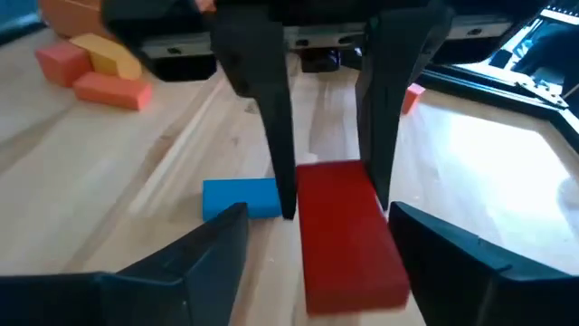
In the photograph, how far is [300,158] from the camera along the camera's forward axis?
0.943ft

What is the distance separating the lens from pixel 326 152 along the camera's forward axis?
302mm

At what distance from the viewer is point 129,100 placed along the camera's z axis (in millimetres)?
281

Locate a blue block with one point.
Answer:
(241, 196)

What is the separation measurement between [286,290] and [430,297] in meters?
0.131

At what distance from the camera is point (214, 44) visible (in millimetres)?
110

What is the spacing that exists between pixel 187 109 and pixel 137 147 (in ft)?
0.232

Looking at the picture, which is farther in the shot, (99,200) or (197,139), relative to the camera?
(197,139)

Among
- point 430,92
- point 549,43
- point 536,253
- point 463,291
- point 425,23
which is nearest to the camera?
point 463,291

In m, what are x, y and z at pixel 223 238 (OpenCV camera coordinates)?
(-0.019, 0.020, 0.079)

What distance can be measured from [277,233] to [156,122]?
0.532 ft

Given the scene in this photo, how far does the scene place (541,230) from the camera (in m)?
0.287

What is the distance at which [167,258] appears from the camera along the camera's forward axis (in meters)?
0.065

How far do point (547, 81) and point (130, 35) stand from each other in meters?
2.946

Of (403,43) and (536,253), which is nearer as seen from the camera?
(403,43)

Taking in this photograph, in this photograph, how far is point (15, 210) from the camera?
19.5cm

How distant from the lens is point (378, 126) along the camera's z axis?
11.5cm

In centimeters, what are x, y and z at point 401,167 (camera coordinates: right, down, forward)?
(11.1, 0.4, 31.0)
